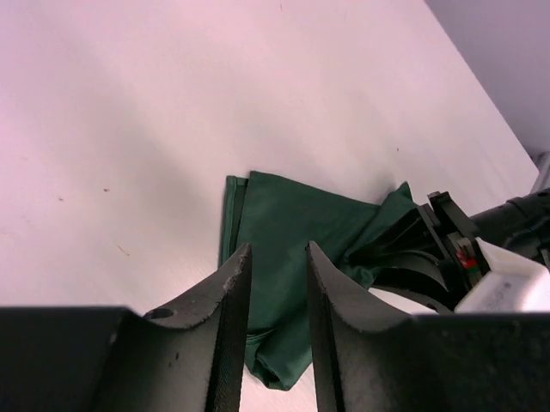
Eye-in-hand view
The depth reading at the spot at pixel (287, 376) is 9.7 inches.
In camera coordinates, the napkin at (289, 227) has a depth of 12.3 inches.
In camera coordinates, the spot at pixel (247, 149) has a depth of 12.3 inches.
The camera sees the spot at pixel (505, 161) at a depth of 21.2 inches.
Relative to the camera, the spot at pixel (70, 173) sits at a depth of 9.4 inches.
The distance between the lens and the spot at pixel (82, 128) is 9.8 inches.
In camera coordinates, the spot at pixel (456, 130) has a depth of 19.3 inches.
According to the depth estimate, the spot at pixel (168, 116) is 11.2 inches from the camera.
